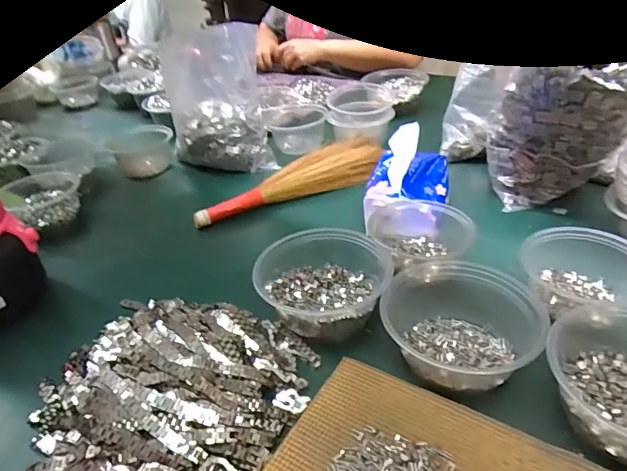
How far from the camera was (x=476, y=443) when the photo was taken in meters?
0.348

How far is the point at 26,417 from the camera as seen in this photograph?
0.405 metres

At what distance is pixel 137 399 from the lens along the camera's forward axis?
1.145ft

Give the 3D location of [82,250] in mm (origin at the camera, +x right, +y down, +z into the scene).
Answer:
(-323, 21, 644)

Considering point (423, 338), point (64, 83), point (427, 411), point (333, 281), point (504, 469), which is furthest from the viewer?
point (64, 83)

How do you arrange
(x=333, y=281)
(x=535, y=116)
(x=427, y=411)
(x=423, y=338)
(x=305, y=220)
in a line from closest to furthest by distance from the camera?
(x=427, y=411) < (x=423, y=338) < (x=333, y=281) < (x=535, y=116) < (x=305, y=220)

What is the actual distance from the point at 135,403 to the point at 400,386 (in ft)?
0.699

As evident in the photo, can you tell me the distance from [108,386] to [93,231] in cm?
37.8

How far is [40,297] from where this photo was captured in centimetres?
54.3

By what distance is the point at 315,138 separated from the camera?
2.788 ft

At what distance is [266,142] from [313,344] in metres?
0.437

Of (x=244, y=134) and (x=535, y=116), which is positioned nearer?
(x=535, y=116)

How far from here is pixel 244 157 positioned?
2.489 ft

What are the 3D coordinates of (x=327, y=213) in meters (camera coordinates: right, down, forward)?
(0.020, -0.033, 0.681)

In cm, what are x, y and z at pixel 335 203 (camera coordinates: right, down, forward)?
(3.4, -4.7, 69.0)

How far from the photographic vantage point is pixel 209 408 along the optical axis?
356 millimetres

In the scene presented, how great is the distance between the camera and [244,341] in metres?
0.419

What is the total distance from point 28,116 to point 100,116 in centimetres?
14.4

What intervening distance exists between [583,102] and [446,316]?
0.292 meters

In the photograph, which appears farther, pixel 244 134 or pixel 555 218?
pixel 244 134

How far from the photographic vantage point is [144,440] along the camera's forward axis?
1.088 feet

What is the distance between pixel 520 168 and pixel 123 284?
563mm

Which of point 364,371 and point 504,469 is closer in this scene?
point 504,469
